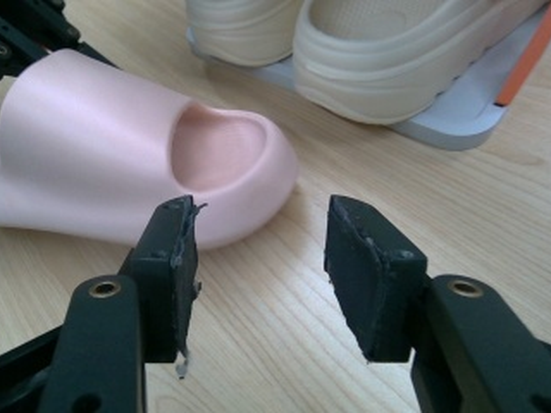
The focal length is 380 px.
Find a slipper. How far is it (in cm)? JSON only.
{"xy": [102, 145], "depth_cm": 17.8}
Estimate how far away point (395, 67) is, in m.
0.183
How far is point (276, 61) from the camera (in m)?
0.264
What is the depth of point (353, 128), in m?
0.237
